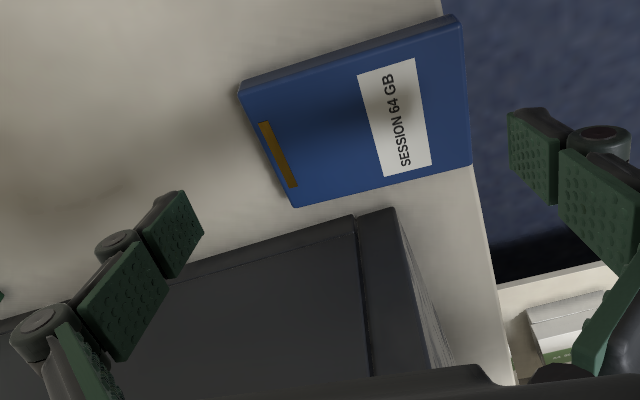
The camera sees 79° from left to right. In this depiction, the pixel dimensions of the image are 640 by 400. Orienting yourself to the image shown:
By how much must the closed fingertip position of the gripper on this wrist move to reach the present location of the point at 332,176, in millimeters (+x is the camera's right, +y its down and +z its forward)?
(-1, -6, 77)

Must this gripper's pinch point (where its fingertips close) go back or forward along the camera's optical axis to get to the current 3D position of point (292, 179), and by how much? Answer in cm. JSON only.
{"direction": "forward", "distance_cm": 7.7}

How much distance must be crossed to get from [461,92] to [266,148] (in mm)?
113

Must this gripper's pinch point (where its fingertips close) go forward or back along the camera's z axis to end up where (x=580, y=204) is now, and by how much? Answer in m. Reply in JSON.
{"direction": "back", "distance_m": 0.059}

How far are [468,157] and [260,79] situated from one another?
0.431 feet

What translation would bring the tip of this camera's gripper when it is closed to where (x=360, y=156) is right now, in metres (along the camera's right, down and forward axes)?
(0.016, -0.017, 0.067)

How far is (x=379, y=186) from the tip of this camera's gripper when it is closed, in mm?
88

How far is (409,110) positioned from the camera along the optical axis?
21.6 cm

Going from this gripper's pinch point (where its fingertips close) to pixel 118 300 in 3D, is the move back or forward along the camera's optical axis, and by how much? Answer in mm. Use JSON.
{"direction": "back", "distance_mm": 46}

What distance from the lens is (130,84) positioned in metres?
0.22

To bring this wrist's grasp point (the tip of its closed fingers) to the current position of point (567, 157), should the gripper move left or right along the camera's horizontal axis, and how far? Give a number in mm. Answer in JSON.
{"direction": "right", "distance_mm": 63}

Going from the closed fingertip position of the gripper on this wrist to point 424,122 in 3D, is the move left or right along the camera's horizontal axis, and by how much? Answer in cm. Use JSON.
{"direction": "right", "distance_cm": 5.0}

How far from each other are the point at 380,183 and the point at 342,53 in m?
0.09

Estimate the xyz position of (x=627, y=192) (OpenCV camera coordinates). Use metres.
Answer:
(0.072, -0.002, 0.092)

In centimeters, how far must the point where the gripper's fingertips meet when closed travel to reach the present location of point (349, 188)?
8.4

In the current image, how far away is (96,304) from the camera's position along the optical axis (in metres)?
0.12

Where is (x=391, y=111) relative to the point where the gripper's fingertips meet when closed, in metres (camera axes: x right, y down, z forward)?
(0.031, -0.040, 0.047)

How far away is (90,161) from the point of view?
260mm

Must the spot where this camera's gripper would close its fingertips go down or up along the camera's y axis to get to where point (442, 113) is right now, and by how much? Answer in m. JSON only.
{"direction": "up", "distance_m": 0.039}

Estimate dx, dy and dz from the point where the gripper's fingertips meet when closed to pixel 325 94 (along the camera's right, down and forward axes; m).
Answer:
(-0.006, -0.047, 0.040)
